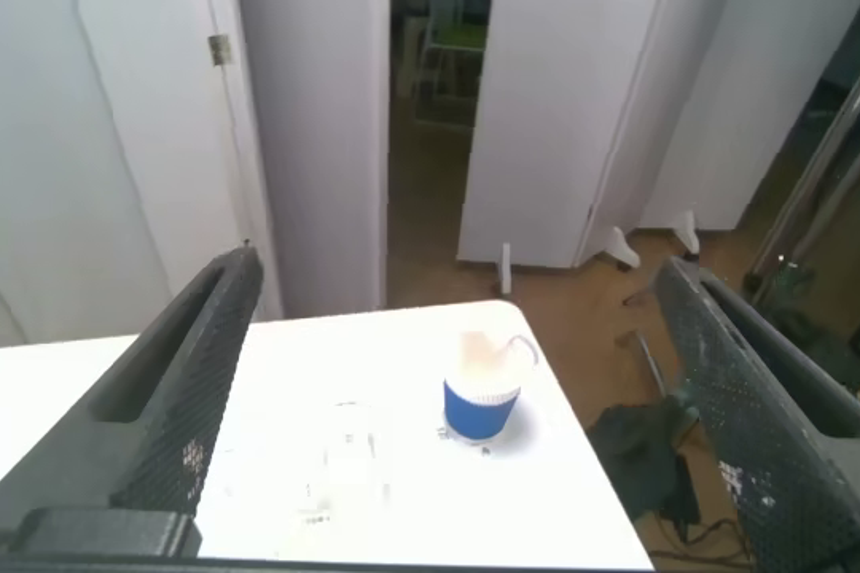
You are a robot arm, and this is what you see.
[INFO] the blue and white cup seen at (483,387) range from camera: 16.8 in.
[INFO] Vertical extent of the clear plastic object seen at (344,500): 1.7 in.
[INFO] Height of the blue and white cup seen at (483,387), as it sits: 3.4 in.
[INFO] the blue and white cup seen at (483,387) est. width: 2.3 in.
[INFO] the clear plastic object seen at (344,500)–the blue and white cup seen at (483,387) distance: 5.9 in.
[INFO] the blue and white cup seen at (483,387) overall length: 3.6 in.
